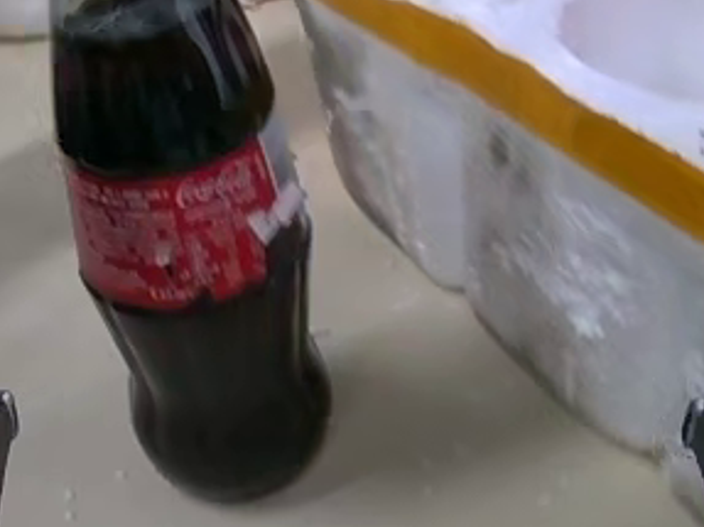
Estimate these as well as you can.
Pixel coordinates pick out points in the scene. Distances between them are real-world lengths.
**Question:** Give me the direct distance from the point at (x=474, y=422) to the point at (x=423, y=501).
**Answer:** It's about 3.1 cm.

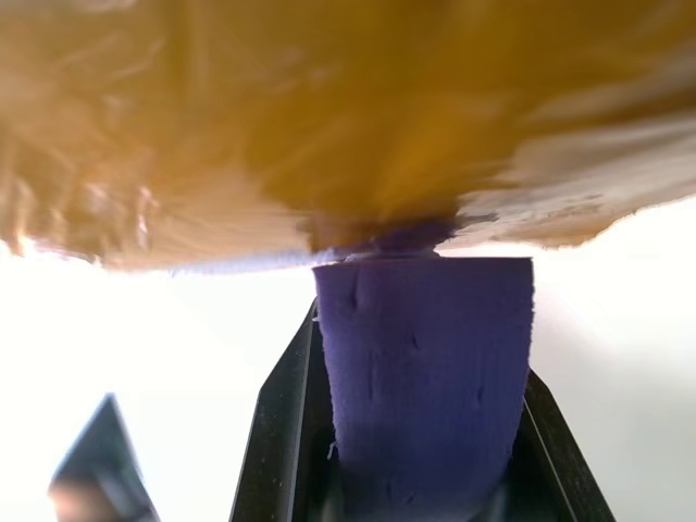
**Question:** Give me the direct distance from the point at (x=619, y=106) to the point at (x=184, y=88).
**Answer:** It's about 5.4 cm.

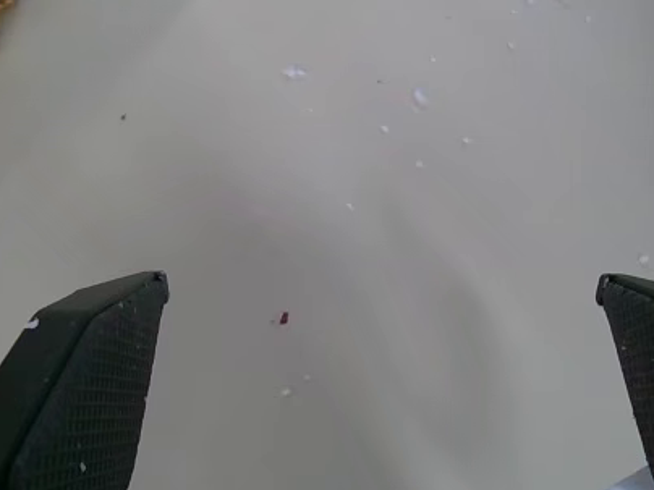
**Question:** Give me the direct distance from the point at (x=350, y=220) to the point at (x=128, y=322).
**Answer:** It's about 10.2 cm.

